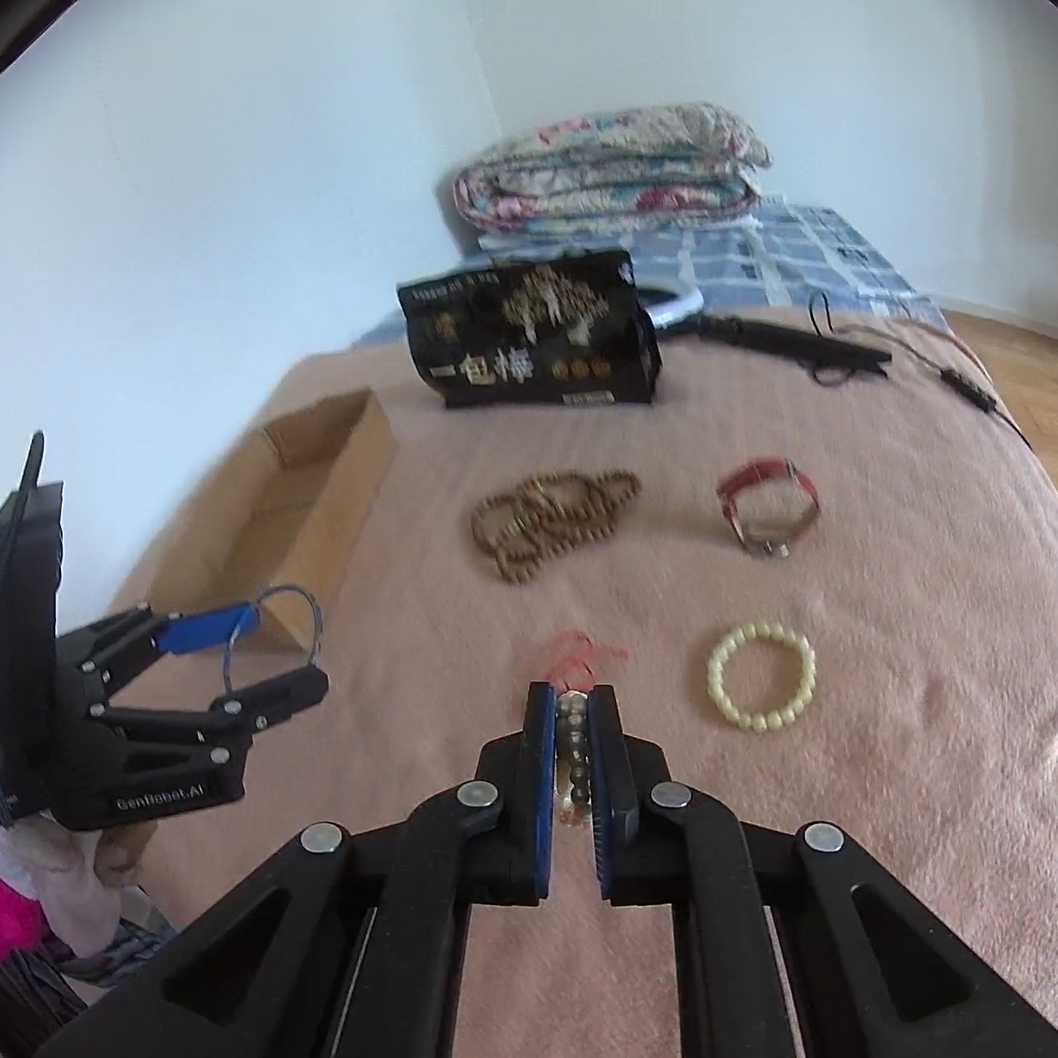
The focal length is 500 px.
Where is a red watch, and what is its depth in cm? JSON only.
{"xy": [762, 538], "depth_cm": 29.6}
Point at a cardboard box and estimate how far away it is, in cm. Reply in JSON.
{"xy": [279, 512], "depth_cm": 44.4}
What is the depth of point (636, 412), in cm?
43.0
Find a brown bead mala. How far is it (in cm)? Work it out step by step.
Location: (523, 526)
Edge pixels: (483, 552), (630, 472)
Size in the image = √((630 − 483)² + (552 − 472)²) = 167 px
Physical size ≈ 12.2 cm
Depth = focal length × physical size ÷ size in the image = 500 × 12.2 ÷ 167 = 36.5 cm
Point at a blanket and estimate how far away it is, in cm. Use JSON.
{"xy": [654, 167], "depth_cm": 84.8}
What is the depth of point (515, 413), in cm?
46.8
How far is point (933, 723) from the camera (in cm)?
20.0
